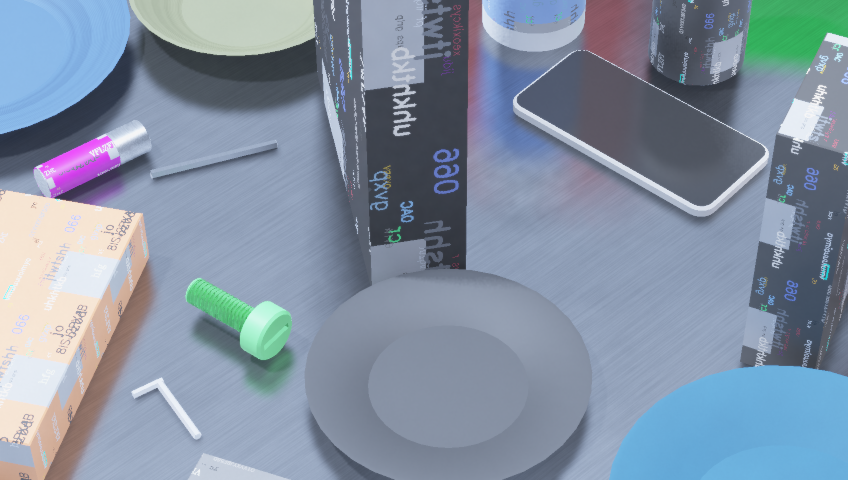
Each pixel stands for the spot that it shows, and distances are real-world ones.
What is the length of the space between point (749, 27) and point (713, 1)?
103mm

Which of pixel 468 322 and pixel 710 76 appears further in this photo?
pixel 710 76

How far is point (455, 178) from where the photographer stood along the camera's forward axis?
1088 mm

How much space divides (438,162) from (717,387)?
192mm

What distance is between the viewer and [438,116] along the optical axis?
3.457 feet

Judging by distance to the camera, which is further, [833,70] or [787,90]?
[787,90]

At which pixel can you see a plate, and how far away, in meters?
(448, 377), 1.090 meters

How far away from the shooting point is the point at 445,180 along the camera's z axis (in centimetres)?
108.8

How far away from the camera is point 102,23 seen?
1290mm

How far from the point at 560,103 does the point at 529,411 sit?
247 mm

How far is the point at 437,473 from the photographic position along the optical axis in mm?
1033

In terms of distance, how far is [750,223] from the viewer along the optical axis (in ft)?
3.861

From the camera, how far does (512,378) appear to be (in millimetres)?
1089

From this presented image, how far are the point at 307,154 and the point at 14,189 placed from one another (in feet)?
0.582

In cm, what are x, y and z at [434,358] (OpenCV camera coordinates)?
(0.6, 6.5, 109.9)

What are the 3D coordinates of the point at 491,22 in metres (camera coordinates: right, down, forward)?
(0.044, -0.140, 1.290)

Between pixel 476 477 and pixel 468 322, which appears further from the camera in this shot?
pixel 468 322

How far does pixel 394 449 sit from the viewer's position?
41.21 inches
